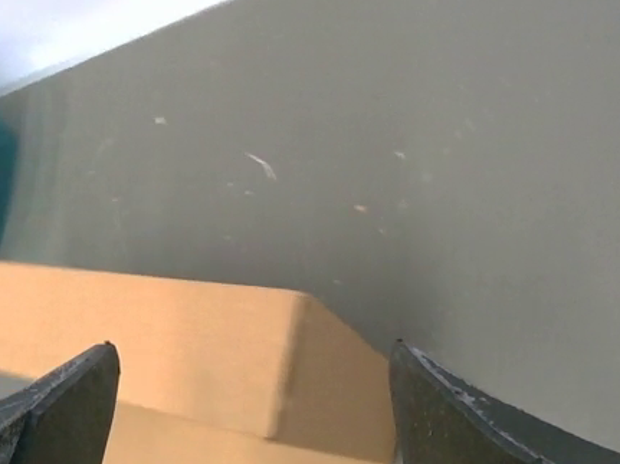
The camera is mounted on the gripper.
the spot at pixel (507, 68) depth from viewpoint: 0.455 metres.
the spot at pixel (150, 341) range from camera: 0.256 metres.
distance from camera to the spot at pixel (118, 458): 0.438 metres.
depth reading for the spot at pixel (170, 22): 0.622 metres.
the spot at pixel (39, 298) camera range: 0.293 metres.
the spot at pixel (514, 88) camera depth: 0.445 metres.
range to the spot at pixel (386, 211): 0.443 metres.
